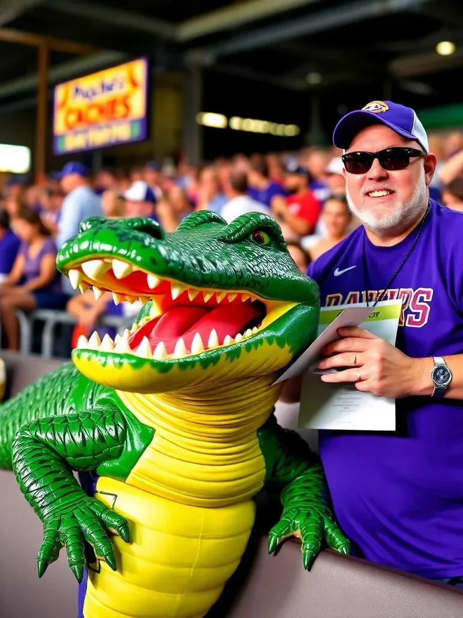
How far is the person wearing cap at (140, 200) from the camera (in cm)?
513.7
